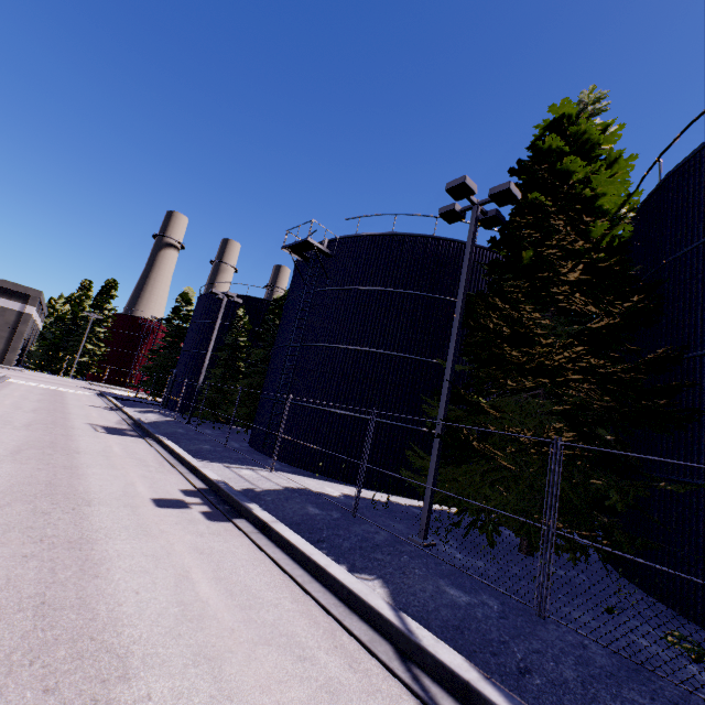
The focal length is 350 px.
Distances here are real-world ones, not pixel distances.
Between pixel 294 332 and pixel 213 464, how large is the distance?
7.86 meters

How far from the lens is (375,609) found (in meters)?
4.99

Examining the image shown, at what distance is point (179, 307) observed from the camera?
43.5 metres

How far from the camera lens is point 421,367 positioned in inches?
633

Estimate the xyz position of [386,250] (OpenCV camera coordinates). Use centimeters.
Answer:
(169, -513, 1773)

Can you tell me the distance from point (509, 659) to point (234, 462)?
12431 mm

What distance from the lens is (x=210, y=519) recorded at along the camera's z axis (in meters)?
7.84

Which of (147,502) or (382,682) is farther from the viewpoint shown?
(147,502)

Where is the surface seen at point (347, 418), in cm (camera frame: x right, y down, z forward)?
(-23, 301, 1619)

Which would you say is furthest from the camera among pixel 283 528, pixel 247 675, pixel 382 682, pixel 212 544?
pixel 283 528

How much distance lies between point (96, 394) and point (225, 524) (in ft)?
116

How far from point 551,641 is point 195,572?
5.61m

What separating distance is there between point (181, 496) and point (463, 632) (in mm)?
7094

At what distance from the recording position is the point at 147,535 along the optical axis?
6.33 metres

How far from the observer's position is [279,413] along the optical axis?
17.9 m

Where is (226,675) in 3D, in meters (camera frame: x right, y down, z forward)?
(-1.28, 3.28, 3.57)

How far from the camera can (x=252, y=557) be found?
638cm

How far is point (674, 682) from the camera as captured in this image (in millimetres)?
4875

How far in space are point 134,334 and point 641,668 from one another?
68.4 m

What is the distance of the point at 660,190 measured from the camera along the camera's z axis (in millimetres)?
11484

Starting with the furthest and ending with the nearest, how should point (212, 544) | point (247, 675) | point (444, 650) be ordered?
point (212, 544)
point (444, 650)
point (247, 675)

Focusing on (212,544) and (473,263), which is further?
(473,263)

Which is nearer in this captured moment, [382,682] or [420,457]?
[382,682]
